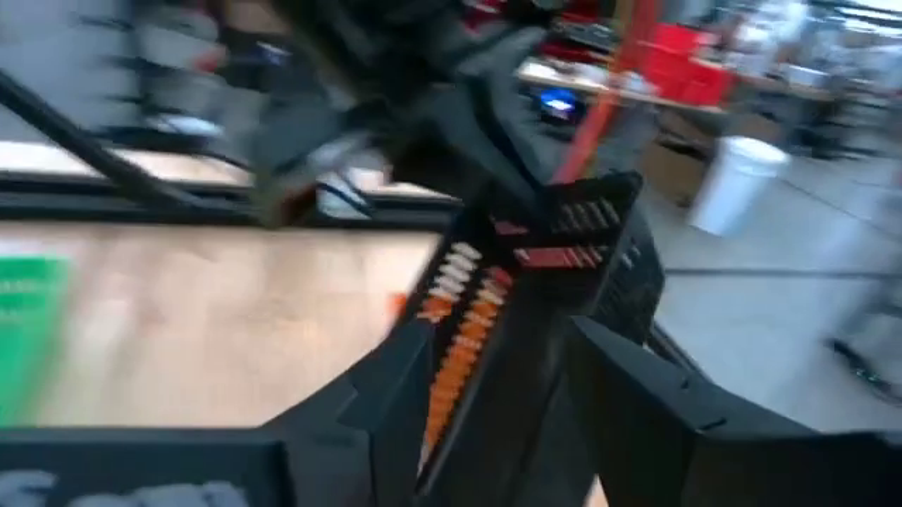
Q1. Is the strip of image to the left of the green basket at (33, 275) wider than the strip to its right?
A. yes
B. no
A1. B

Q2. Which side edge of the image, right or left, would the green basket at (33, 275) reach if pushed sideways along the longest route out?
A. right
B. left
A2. A

